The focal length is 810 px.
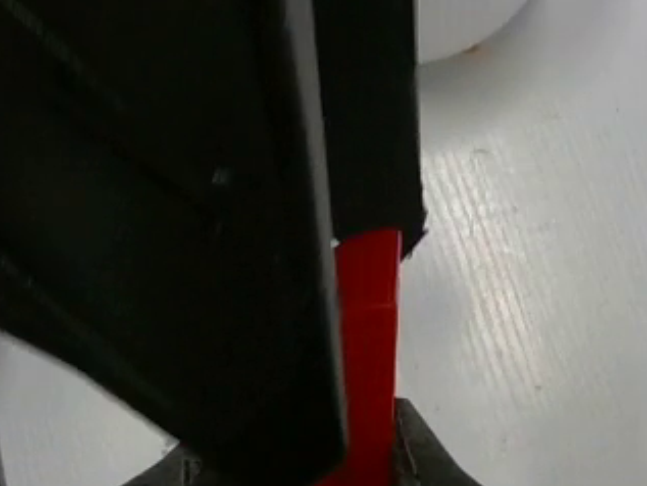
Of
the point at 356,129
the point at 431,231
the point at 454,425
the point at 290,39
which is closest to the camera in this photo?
the point at 290,39

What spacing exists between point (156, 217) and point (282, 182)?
0.042 feet

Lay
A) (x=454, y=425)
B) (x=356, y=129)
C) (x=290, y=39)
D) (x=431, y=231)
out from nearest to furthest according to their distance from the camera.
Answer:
(x=290, y=39)
(x=356, y=129)
(x=454, y=425)
(x=431, y=231)

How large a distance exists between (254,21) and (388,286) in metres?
0.07

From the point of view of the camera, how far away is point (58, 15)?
70 millimetres

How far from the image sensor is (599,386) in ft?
1.19

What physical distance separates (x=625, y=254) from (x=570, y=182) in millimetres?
44

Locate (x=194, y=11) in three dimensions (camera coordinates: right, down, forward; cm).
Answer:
(-1.1, -1.9, 6.9)

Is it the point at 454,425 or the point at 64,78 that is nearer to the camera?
the point at 64,78

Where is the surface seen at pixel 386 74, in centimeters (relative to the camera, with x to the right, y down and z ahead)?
(1.1, -2.9, 14.3)

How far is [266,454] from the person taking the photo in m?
0.09

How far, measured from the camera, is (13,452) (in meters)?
0.39

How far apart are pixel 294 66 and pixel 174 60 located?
0.034ft

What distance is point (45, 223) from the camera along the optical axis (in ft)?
0.26

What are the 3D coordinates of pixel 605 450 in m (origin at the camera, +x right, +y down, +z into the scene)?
(0.129, 0.095, 0.356)

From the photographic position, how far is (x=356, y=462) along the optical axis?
0.12 metres

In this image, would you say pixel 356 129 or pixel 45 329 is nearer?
pixel 45 329

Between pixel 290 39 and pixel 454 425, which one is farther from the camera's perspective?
pixel 454 425

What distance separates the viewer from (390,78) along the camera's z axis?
14.3 centimetres

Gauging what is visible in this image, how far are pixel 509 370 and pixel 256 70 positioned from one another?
324mm

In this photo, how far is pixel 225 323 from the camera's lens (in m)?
0.08

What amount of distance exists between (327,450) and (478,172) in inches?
12.82

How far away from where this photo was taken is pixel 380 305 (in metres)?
0.14
